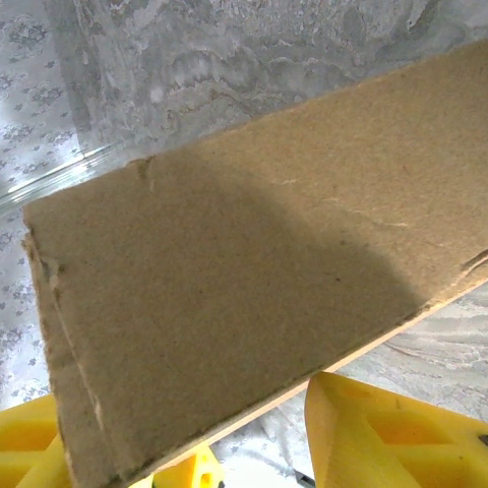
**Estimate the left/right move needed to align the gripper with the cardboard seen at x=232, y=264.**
Right 3 mm

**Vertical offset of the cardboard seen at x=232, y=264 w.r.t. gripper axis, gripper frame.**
Up 34 mm

